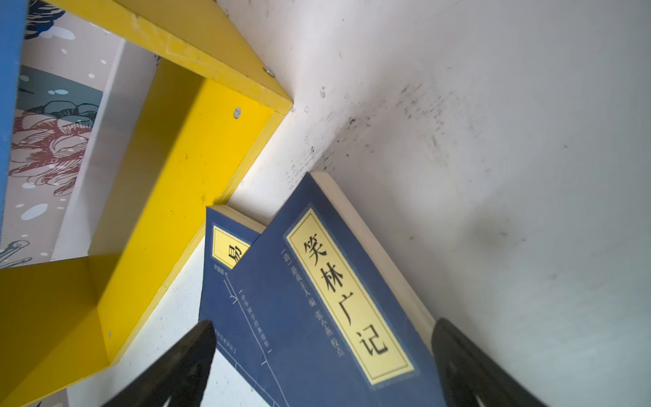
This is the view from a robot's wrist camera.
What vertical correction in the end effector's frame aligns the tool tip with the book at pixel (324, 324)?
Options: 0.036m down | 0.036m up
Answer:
0.036m down
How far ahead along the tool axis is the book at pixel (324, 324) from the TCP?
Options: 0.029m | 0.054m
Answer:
0.029m
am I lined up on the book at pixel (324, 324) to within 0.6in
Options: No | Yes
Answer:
No
